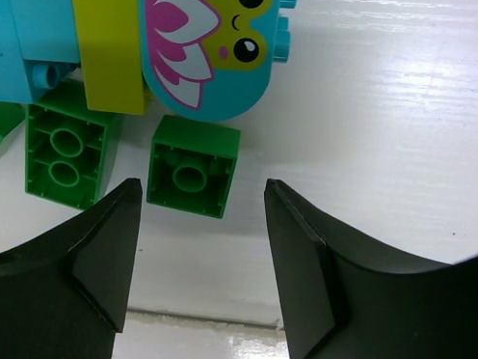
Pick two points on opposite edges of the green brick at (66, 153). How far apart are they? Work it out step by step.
True size: about 5.1 cm
Opposite edges: (57, 201), (81, 83)
Apparent size = sqrt((81 - 57)^2 + (201 - 83)^2) = 120 px
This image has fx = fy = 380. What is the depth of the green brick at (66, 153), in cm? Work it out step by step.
Depth = focal length * true size / apparent size = 380 * 5.1 / 120 = 16.1 cm
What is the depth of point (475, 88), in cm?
13.2
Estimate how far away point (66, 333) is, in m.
0.070
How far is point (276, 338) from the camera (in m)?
0.218
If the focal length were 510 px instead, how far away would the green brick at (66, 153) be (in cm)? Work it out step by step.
Depth = focal length * true size / apparent size = 510 * 5.1 / 120 = 21.7 cm
